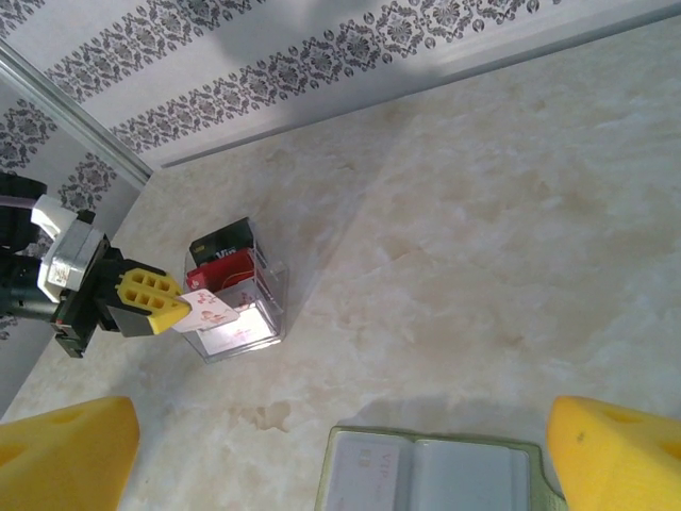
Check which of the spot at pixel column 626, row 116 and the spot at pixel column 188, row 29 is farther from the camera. the spot at pixel column 188, row 29
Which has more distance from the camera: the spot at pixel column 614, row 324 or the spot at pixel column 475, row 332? the spot at pixel column 475, row 332
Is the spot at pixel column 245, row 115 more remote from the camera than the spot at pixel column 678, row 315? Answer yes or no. yes
